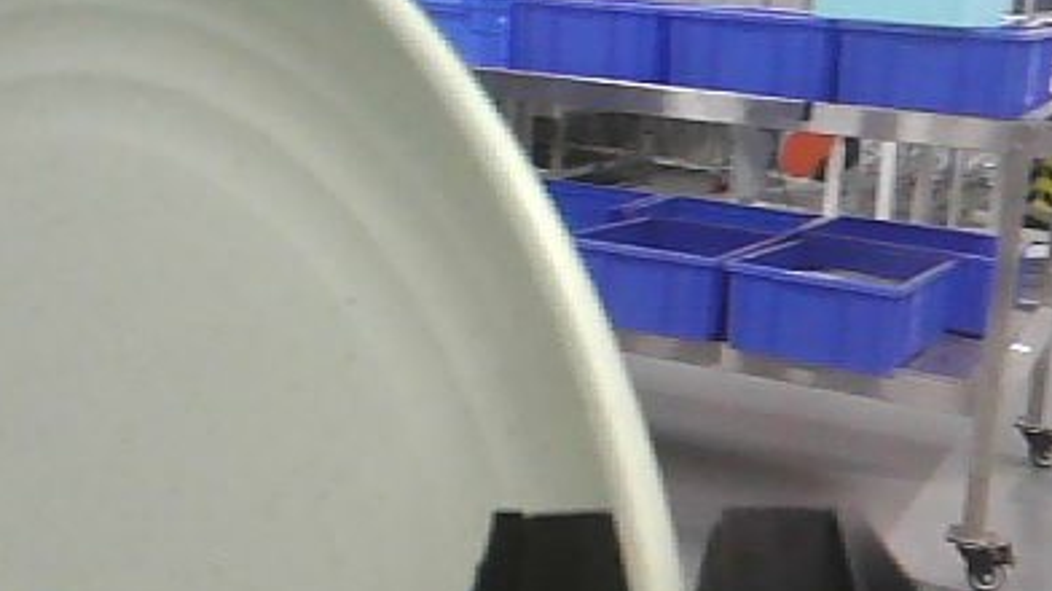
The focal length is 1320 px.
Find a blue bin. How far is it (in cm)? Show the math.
Pixel: (819, 299)
Endpoints: (730, 285), (942, 318)
Size in the image = √((942 − 730)² + (318 − 285)²) = 215 px
Physical size ≈ 38.1 cm
Distance from the camera = focal length × physical size / size in the image = 1320 × 38.1 / 215 = 233.9 cm
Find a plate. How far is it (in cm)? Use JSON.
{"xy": [210, 318], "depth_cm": 16.2}
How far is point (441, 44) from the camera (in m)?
0.142
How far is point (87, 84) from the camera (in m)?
0.170
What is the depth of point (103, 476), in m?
0.168
